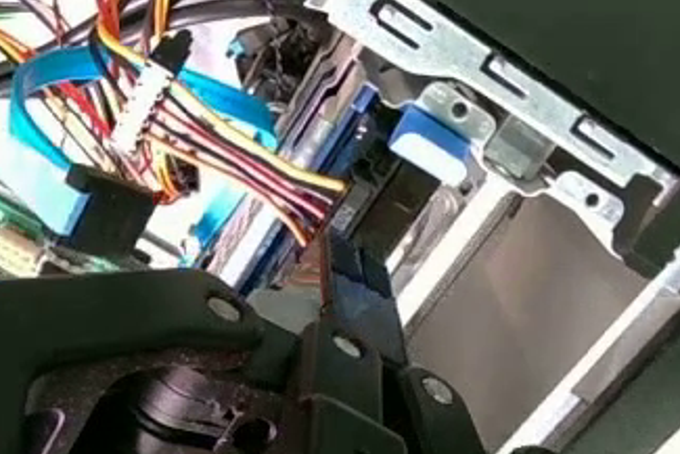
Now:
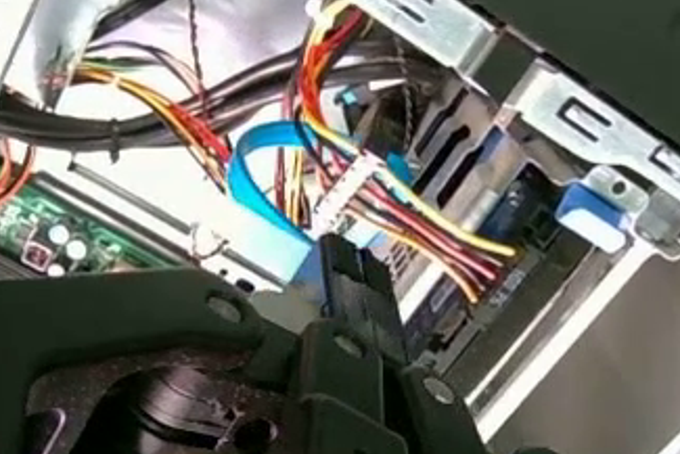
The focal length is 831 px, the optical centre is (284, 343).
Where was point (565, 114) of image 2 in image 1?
[378, 15]
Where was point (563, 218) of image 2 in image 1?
[395, 145]
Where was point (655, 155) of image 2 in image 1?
[488, 65]
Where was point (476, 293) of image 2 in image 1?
[305, 235]
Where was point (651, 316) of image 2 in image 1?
[553, 280]
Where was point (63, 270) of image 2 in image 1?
out of view
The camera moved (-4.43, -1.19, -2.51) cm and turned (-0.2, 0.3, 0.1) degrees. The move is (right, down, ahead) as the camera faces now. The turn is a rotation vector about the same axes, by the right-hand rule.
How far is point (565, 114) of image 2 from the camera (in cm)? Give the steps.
In image 1: (378, 15)
Lens distortion: small
Corrected for the turn = (378, 15) rotated by (0.2, -0.3, -0.1) degrees = (373, 12)
Parallax in x = 373 - 565 = -192 px
Pixels from centre = 373 - 284 = 89 px
Depth = (focal length · move right - pixels from centre · move ahead) / parallax = (831 · (-4.43) - 89 · (-2.51)) / (-192) = (-3681.33 - (-223.39)) / (-192) = -3457.94 / (-192) = 18.0 cm
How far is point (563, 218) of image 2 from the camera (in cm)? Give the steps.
In image 1: (395, 145)
Lens distortion: small
Corrected for the turn = (395, 145) rotated by (0.2, -0.3, -0.1) degrees = (390, 142)
Parallax in x = 390 - 563 = -173 px
Pixels from centre = 390 - 284 = 106 px
Depth = (focal length · move right - pixels from centre · move ahead) / parallax = (831 · (-4.43) - 106 · (-2.51)) / (-173) = (-3681.33 - (-266.06)) / (-173) = -3415.27 / (-173) = 19.7 cm
